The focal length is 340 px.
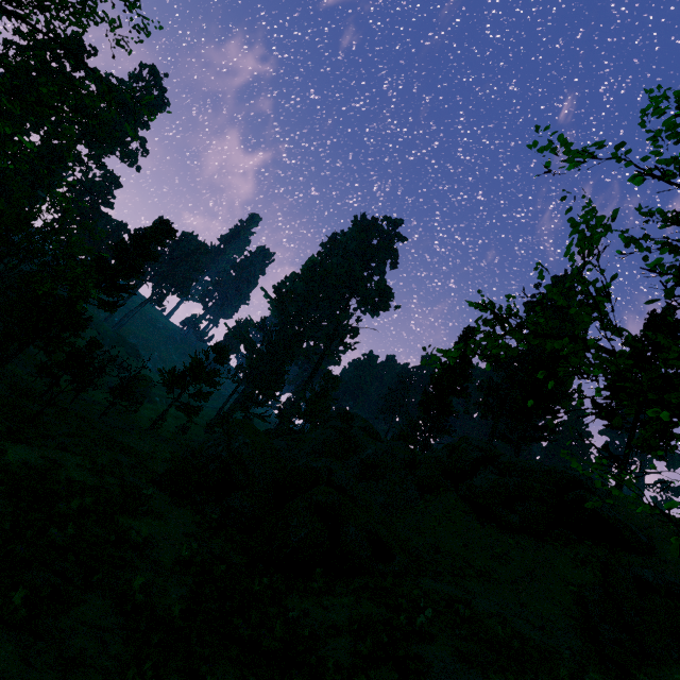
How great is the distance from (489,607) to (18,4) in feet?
87.3

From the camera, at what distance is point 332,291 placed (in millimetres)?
73062

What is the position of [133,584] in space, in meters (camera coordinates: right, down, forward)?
(-4.37, 5.17, 7.18)

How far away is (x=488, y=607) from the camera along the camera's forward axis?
1259cm

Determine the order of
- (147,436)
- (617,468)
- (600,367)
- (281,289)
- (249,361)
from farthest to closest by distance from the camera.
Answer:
(281,289) > (249,361) > (147,436) > (617,468) > (600,367)

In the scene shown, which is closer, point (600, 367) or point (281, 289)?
point (600, 367)

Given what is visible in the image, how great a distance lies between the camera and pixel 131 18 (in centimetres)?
1209

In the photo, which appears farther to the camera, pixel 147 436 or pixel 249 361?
pixel 249 361

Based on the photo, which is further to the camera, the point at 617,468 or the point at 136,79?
the point at 136,79

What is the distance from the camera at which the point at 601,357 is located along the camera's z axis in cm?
337

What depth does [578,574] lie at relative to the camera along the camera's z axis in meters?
14.3

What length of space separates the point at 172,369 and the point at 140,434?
261 inches

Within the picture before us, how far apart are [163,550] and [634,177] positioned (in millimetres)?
13656

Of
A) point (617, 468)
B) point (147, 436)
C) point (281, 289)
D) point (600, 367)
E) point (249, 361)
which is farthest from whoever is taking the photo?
point (281, 289)

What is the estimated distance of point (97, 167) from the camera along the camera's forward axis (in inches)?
2707

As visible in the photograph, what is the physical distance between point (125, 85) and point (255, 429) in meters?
85.2

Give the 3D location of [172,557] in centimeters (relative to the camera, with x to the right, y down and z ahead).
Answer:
(-511, 663, 1038)

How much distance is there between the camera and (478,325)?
5430mm

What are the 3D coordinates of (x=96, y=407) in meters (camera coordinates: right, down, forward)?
(-32.21, 8.91, 44.91)

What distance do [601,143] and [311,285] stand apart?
7245 centimetres

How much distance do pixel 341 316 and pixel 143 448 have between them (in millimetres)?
45665

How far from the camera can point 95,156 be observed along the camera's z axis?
224 feet

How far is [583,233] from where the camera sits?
11.2 ft
